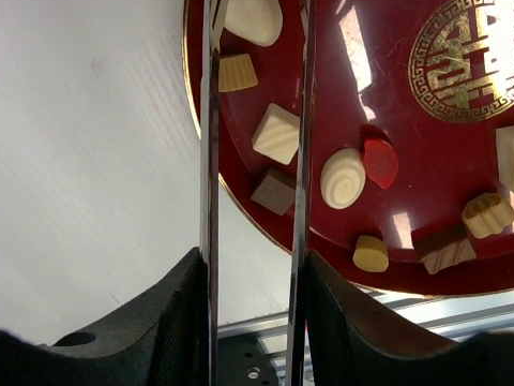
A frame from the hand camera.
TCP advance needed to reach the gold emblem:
0.119 m.
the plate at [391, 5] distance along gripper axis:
0.128 m.
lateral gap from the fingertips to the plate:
Right: 0.069 m.
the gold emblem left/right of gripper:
Right.
